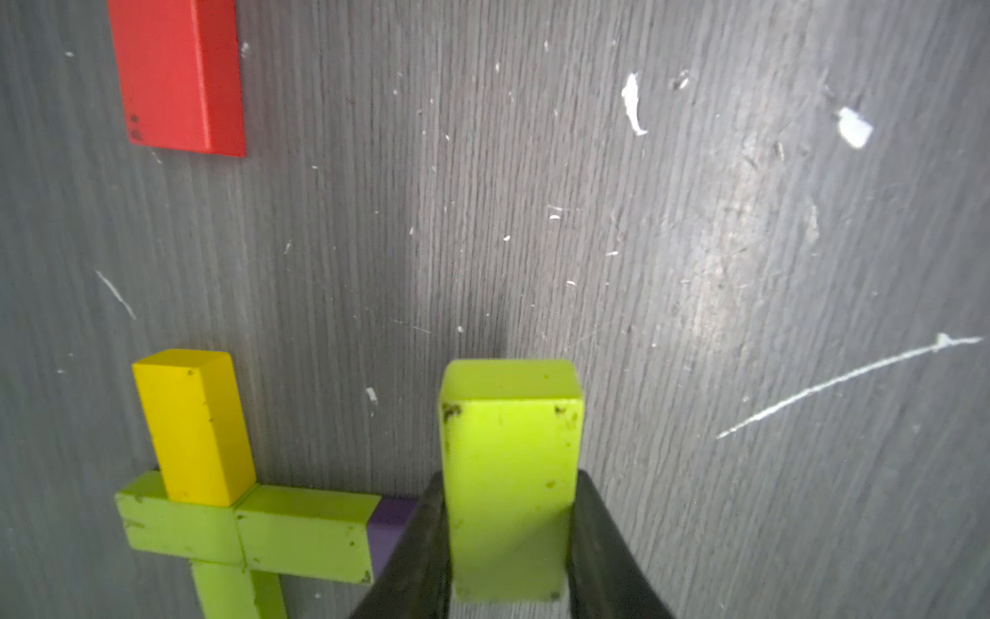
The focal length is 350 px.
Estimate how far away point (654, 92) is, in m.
0.101
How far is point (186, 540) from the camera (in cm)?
15.5
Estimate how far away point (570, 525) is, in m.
0.082
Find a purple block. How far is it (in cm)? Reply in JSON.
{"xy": [393, 512], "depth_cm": 14.3}
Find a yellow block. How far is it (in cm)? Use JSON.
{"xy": [187, 383], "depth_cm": 13.3}
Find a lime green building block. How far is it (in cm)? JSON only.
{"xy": [238, 594], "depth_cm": 16.0}
